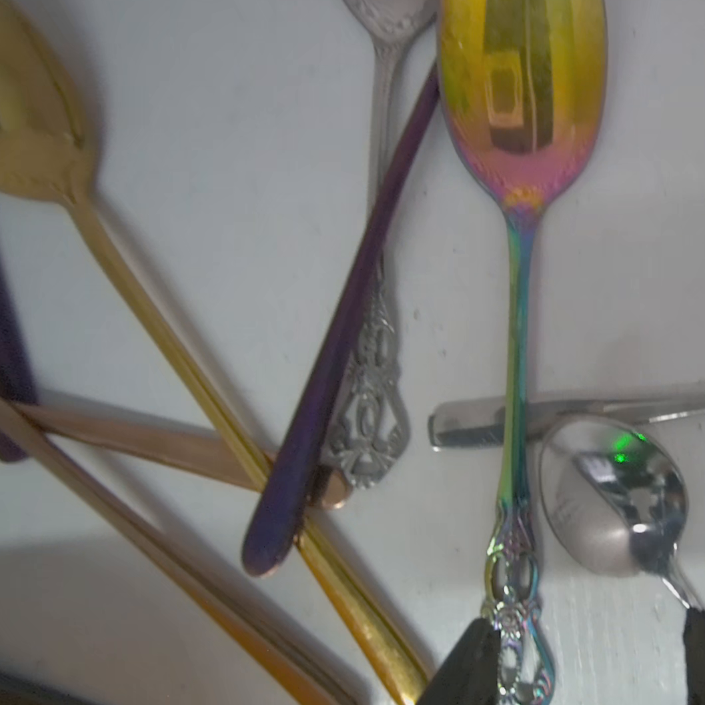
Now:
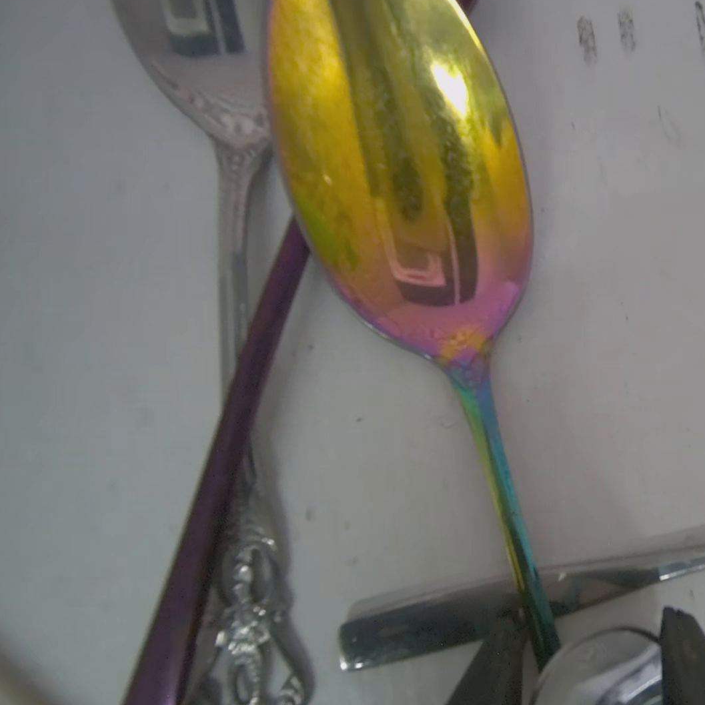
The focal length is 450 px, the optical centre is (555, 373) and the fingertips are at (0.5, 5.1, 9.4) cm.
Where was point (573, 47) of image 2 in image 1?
out of view
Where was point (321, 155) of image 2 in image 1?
[460, 26]
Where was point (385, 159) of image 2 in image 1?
[498, 26]
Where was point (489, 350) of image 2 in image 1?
[546, 207]
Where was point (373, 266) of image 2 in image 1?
[477, 112]
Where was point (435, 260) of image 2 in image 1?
[518, 104]
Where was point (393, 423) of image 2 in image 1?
[478, 257]
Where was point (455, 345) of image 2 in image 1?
[519, 196]
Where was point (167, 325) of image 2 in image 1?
[335, 166]
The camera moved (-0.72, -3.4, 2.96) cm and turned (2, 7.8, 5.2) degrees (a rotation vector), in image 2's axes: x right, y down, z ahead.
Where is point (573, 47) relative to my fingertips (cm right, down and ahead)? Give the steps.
In image 1: out of view, so can't triangulate
Depth ≈ 10.9 cm
Right of the camera ≈ 0.4 cm
Down from the camera ≈ -7.4 cm
From the fingertips = (right, down, depth) - fingertips = (0.4, -7.4, 10.9) - (0.5, 5.1, 9.4) = (-0.1, -12.5, 1.5) cm
If I closed now, would that point be between the fingertips? no
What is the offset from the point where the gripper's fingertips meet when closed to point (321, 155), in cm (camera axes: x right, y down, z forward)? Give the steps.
In image 1: (460, 26)
Lens distortion: small, but non-square pixels can throw off triangulation
Depth ≈ 7.7 cm
Right of the camera ≈ -4.0 cm
Down from the camera ≈ -3.5 cm
From the fingertips = (right, down, depth) - fingertips = (-4.0, -3.5, 7.7) - (0.5, 5.1, 9.4) = (-4.5, -8.6, -1.7) cm
If I closed now, would that point be between the fingertips? no
